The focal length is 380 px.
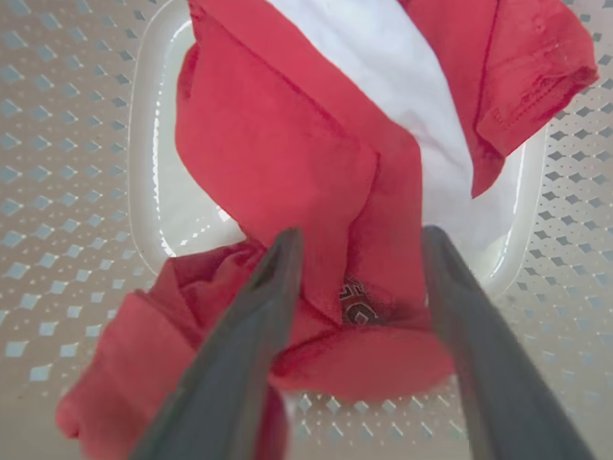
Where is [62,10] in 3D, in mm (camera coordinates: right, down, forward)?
(-96, -87, 157)

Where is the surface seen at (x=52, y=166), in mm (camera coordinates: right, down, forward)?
(-111, -28, 181)

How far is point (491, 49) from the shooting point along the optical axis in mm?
162

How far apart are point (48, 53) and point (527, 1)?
204 millimetres

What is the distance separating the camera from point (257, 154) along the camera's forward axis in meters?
0.163

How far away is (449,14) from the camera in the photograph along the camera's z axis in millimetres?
163

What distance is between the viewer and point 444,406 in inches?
6.87

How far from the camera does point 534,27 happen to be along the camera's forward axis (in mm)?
151

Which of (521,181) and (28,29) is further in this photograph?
(521,181)

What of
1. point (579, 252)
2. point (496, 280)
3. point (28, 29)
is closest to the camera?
point (28, 29)

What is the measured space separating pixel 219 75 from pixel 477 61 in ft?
0.386

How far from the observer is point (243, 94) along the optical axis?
0.158 meters

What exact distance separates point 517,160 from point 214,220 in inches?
7.89

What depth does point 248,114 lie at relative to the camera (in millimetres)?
160

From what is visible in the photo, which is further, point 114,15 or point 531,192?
point 531,192

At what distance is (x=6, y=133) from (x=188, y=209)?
101 mm

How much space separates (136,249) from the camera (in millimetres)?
236

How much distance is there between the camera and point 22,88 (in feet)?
0.515

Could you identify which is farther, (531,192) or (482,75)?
(531,192)

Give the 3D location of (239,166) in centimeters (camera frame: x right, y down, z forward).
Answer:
(-2.8, -2.7, 16.7)

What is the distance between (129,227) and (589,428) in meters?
0.254

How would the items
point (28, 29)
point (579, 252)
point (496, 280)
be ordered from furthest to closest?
point (496, 280), point (579, 252), point (28, 29)

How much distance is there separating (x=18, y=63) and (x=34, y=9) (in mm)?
21
